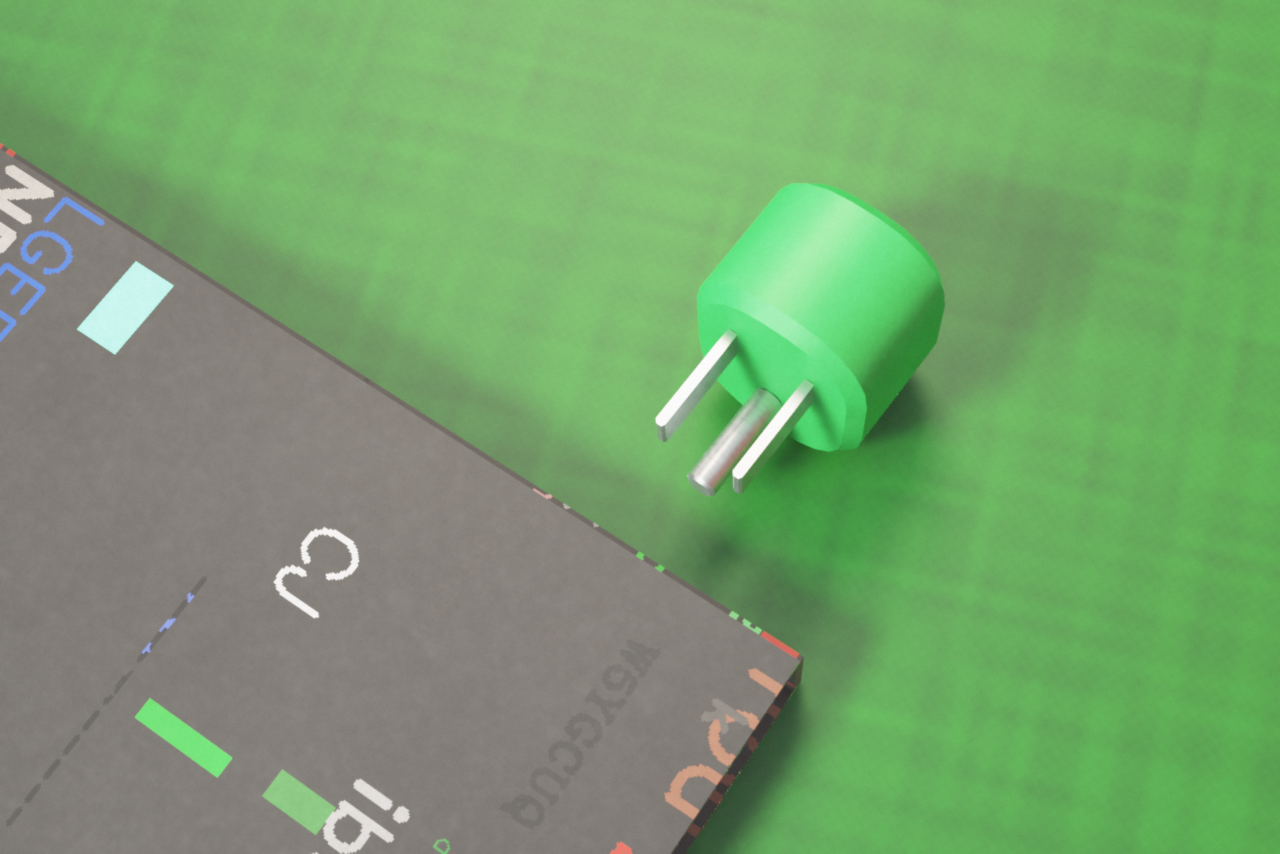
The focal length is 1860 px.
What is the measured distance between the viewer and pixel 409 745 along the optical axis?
246 millimetres

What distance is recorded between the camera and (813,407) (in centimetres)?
25.7

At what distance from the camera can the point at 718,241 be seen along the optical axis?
11.33 inches

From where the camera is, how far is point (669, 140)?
29.5 cm

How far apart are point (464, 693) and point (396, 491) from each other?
0.031 m

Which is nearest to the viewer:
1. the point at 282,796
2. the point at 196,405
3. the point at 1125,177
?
the point at 282,796

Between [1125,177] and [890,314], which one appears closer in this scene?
[890,314]

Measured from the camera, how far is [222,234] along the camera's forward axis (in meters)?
0.293

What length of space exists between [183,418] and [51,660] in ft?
0.126

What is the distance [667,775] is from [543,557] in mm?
35

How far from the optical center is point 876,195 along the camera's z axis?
0.950ft

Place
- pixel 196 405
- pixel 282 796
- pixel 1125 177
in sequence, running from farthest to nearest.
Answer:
pixel 1125 177 > pixel 196 405 > pixel 282 796

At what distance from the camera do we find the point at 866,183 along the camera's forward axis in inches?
11.44

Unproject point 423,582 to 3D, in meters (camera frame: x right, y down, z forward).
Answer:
(-0.030, 0.021, 0.254)

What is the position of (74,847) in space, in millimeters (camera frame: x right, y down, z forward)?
(-74, 55, 243)

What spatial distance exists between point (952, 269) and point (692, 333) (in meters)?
0.041

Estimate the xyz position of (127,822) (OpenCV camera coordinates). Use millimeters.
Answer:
(-67, 52, 244)

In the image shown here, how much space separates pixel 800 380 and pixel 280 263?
0.291ft

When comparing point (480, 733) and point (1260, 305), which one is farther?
point (1260, 305)

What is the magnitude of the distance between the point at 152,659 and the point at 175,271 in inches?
2.33

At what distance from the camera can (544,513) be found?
0.257 m

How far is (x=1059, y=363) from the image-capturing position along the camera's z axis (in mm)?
277

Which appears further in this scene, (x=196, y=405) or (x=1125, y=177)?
(x=1125, y=177)
